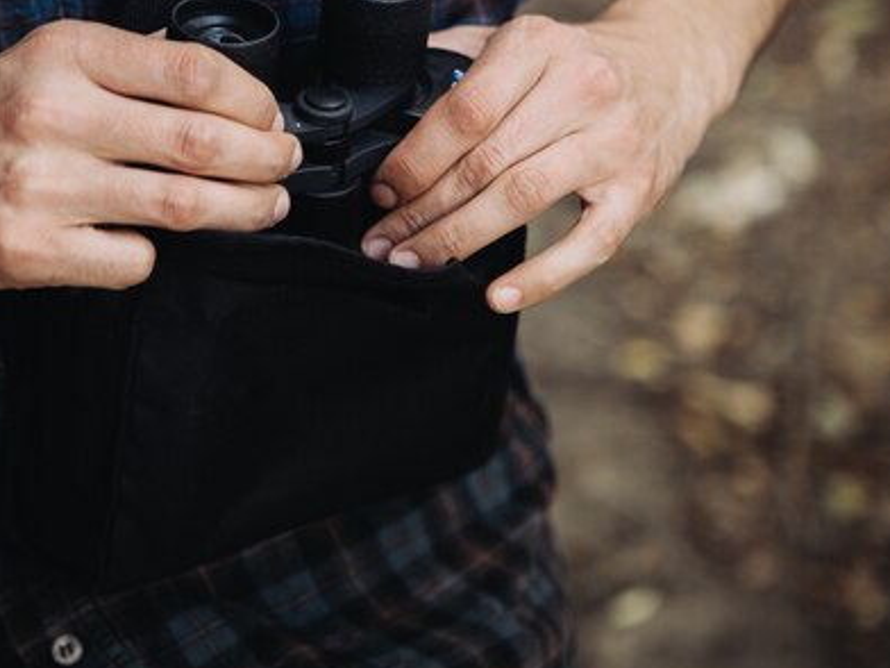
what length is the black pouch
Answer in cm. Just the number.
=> 20.9
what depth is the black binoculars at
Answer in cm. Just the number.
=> 82.3
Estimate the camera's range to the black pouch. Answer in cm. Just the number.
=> 83.5
